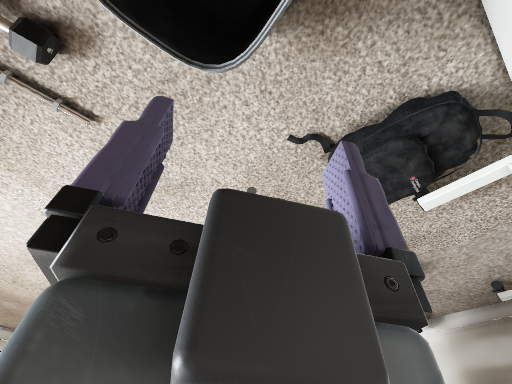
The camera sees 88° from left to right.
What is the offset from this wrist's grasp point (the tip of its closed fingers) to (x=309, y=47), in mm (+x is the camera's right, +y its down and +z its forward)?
(148, -368, 570)

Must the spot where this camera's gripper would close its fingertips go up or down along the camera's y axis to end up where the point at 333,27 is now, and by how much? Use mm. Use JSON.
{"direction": "up", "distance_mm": 401}

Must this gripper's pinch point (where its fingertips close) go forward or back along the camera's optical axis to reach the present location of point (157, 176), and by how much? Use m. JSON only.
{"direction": "back", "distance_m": 0.026}

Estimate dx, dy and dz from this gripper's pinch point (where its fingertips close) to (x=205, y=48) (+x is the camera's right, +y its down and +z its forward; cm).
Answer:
(-11.1, -28.6, 42.5)

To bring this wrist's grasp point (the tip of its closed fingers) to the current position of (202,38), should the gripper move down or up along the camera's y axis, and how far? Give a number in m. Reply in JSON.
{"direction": "up", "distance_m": 0.329}

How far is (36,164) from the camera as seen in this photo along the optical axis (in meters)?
1.07

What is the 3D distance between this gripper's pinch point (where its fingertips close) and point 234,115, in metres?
0.76

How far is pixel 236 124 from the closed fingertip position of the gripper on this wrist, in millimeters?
775

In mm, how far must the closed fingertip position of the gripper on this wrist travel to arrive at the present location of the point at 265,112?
747

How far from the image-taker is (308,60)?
749 millimetres

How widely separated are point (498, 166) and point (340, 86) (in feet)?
1.93

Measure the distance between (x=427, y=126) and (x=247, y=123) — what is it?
0.54 metres

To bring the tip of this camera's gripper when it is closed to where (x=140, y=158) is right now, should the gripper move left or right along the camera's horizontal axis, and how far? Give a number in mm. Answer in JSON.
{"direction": "left", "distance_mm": 45}

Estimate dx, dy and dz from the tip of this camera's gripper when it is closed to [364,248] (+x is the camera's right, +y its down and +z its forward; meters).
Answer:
(0.043, 0.052, -0.053)

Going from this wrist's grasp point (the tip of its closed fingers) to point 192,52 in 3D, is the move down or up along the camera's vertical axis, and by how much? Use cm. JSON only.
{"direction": "up", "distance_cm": 24.3}

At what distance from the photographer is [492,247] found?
4.308 ft

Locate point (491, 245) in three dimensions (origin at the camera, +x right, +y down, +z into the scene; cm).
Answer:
(116.6, 26.5, 130.2)

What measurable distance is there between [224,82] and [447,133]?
67.8cm

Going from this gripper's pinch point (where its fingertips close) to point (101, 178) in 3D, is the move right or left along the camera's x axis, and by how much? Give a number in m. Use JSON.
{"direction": "left", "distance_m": 0.052}

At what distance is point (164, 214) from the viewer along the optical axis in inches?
49.25
